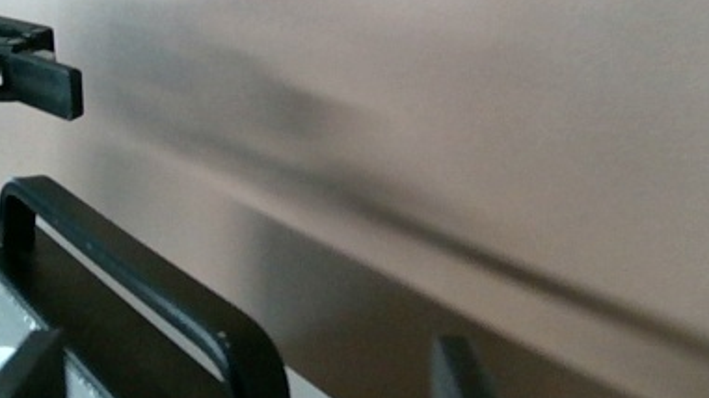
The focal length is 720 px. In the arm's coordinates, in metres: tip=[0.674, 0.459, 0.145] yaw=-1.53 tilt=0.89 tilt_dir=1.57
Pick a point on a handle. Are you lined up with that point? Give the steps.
Handle: at (170, 318)
Going straight down, the gripper lands at: (255, 357)
Offset right in the picture ≈ -0.024 m
Offset up in the picture ≈ 0.004 m
Picture right, in the arm's axes = (cos(yaw), sin(yaw)) = (cos(-1.53), sin(-1.53)) = (0.041, -0.999)
Picture up, in the arm's axes = (-sin(yaw), cos(yaw)) = (0.999, 0.041)
Move = offset right * picture right + offset up * picture up = -0.024 * (0.041, -0.999) + 0.004 * (0.999, 0.041) = (0.003, 0.024) m
Target = tip + move = (0.674, 0.459) + (0.003, 0.024) = (0.677, 0.483) m
Length of the move = sqrt(0.003^2 + 0.024^2) = 0.024 m
Lined up (within 0.02 m)? 0.024 >= 0.02, so no
